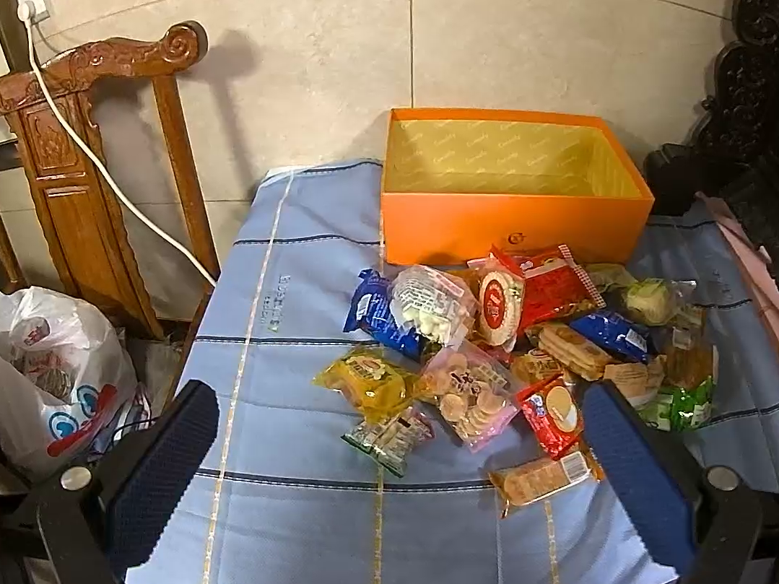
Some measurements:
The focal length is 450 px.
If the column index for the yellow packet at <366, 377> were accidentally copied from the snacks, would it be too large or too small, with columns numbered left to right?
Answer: too large
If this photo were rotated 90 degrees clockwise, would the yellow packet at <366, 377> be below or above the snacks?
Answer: above
